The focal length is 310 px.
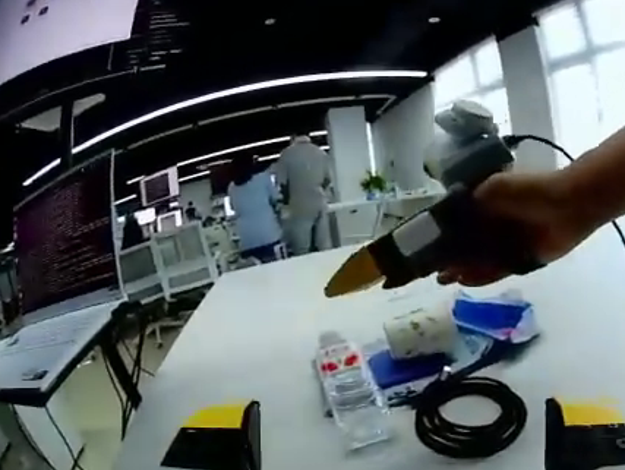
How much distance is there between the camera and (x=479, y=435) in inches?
8.00

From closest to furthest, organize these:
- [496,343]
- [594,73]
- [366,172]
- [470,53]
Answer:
[496,343]
[594,73]
[470,53]
[366,172]

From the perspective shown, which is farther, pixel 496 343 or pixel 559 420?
pixel 496 343

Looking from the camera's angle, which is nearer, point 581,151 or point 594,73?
point 594,73

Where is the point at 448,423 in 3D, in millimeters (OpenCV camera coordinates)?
(120, 177, 231)

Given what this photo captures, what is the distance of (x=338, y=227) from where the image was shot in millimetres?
3367

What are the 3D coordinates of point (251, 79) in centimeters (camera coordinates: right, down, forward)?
(-99.8, -220.3, 401.8)

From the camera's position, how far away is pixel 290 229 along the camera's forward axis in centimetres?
290.7

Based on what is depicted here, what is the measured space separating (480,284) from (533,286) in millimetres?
376

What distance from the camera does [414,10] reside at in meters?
2.637

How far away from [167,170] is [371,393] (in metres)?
3.538

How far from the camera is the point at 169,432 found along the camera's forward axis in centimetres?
31.5

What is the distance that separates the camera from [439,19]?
8.243ft

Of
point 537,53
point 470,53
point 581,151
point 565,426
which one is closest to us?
point 565,426

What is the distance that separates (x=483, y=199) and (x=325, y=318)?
16.97 inches

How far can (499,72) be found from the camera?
278.5 centimetres

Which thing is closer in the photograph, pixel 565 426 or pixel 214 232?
pixel 565 426

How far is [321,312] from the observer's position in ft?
2.012

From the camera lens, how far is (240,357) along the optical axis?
1.601 ft

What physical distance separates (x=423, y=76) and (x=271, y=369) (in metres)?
5.134

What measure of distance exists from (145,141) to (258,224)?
393.0 centimetres

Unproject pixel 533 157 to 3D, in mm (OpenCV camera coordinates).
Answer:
(2209, -897, 2557)

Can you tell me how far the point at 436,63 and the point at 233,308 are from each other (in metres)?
4.704
